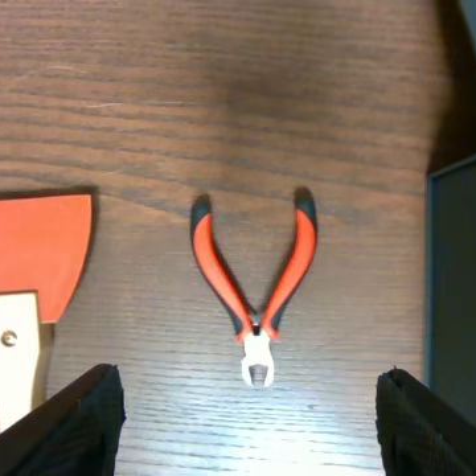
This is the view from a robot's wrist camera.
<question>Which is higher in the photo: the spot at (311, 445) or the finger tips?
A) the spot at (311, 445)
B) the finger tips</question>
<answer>B</answer>
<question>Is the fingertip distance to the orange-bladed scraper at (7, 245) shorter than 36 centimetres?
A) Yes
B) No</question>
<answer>A</answer>
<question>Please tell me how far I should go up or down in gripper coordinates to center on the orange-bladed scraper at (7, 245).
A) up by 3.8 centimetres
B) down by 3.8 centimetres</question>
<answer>B</answer>
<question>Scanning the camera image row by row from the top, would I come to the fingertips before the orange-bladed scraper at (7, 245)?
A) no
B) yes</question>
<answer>A</answer>
